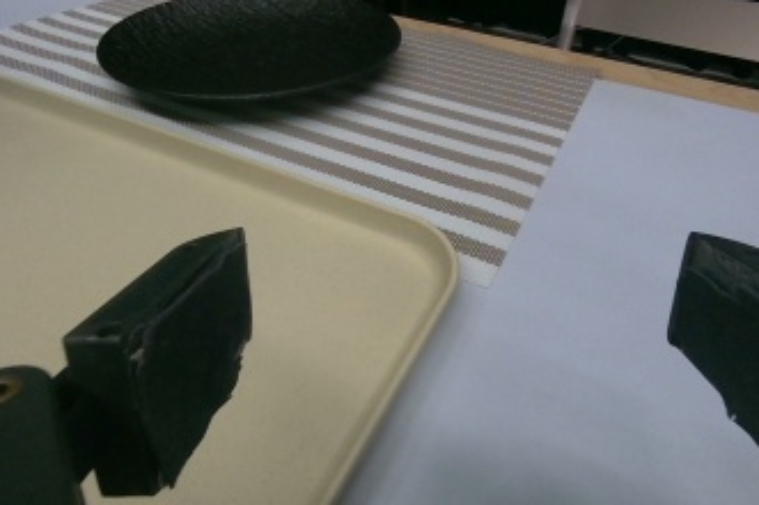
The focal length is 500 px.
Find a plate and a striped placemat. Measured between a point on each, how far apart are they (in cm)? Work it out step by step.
Plate: pixel (267, 42), depth ≈ 38.2 cm
Striped placemat: pixel (432, 138), depth ≈ 30.1 cm
Offset across the image ≈ 15.2 cm
Depth offset = 38.2 − 30.1 = 8.1 cm
Straight-line distance = √(offset across the image² + depth offset²) = √(15.2² + 8.1²) = 17.2 cm
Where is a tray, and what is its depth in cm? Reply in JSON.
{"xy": [72, 191], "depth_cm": 24.5}
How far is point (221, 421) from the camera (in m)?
0.161
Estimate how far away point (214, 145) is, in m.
0.261
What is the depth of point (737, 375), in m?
0.077
